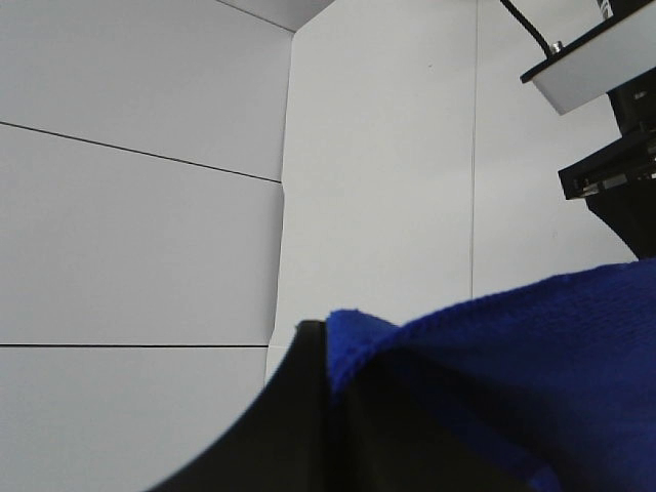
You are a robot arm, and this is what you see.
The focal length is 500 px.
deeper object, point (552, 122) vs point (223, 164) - point (223, 164)
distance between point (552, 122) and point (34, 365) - 37.3 inches
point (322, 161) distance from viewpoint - 43.9 inches
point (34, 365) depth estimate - 36.4 inches
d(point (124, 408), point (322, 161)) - 25.3 inches
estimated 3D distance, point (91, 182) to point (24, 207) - 4.9 inches
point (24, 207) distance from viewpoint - 37.0 inches
